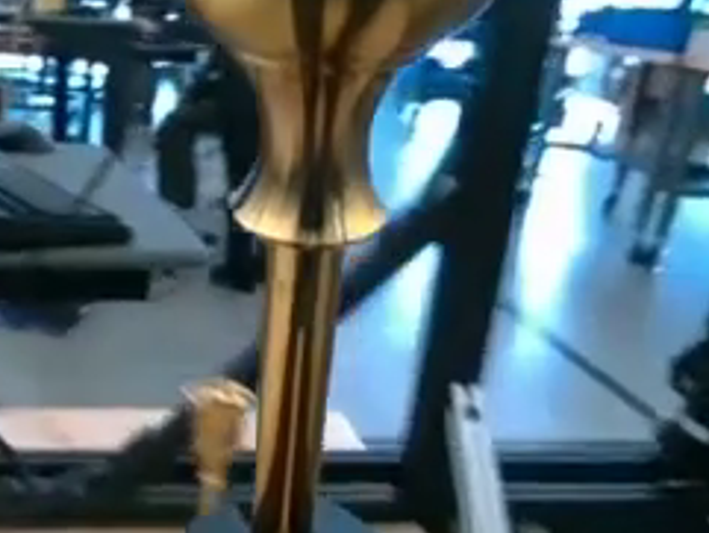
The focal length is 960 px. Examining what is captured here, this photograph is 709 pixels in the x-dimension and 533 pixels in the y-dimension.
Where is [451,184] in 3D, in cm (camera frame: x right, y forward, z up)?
(5.5, 60.9, 4.9)

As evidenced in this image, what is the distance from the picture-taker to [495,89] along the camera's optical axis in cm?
59.6

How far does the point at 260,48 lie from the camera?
0.081 metres

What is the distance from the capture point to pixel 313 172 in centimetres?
8.5

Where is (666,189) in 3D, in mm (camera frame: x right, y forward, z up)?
(1440, 4948, 345)

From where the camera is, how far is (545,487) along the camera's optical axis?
726 mm

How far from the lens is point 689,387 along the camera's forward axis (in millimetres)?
770

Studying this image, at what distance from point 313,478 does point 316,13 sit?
0.148ft

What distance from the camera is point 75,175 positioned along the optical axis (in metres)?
1.134

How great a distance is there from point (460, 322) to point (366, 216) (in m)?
0.553

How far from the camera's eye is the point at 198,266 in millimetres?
1008

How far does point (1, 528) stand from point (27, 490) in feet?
0.097

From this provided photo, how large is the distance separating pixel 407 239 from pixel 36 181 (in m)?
0.587

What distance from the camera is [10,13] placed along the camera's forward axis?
340.7cm

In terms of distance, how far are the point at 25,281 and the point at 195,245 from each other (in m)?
0.190

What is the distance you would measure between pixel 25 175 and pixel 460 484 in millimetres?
666

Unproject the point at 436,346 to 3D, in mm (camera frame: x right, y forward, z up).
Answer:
(51, 639, -53)

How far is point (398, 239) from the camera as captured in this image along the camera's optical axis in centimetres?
61.3
